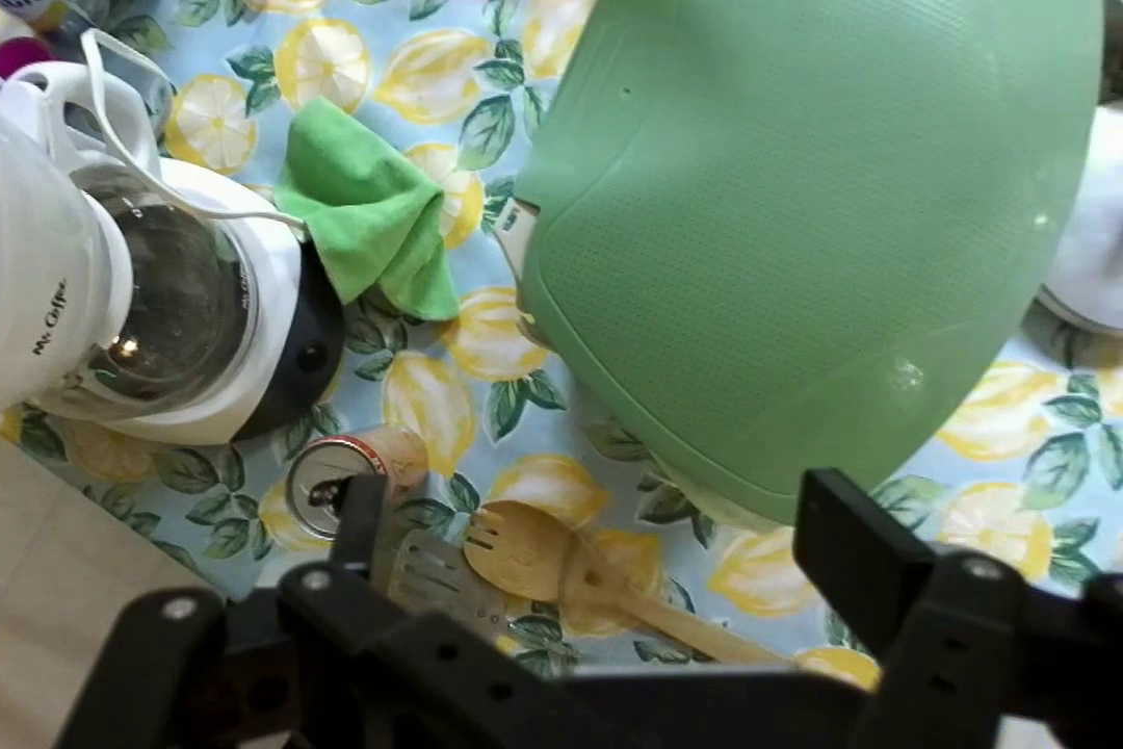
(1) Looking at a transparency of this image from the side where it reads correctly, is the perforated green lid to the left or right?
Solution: right
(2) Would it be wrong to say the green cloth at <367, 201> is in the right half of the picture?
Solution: yes
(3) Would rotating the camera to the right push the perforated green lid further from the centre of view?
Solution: no
